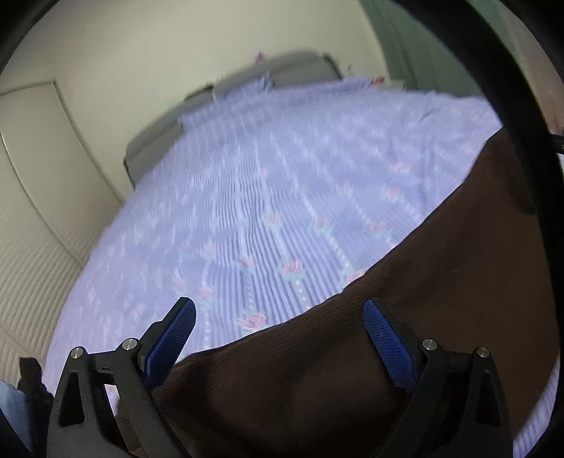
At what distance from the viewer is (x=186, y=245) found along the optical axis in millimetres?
335

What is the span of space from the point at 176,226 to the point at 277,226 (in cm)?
25.0

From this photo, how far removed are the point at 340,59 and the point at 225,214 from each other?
193.9cm

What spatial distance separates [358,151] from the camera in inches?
13.43

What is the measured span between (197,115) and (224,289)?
143.9cm

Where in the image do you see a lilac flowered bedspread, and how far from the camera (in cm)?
(264,183), 37.7 cm

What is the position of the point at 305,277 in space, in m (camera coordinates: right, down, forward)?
(0.025, 0.036, 0.203)

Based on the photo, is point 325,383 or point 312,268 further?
point 312,268

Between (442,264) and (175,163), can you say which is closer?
(442,264)

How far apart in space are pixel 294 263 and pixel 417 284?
0.406 feet

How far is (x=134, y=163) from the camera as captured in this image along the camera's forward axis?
139.7 centimetres

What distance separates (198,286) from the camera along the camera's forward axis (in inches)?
9.86

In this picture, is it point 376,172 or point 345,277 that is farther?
point 376,172

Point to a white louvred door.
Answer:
(31,225)

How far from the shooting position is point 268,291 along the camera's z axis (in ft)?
0.68

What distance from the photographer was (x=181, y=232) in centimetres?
38.1

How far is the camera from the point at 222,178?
481mm

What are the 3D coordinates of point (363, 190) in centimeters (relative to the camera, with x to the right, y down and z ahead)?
(11.0, -6.4, 26.3)

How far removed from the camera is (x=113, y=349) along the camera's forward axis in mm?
230
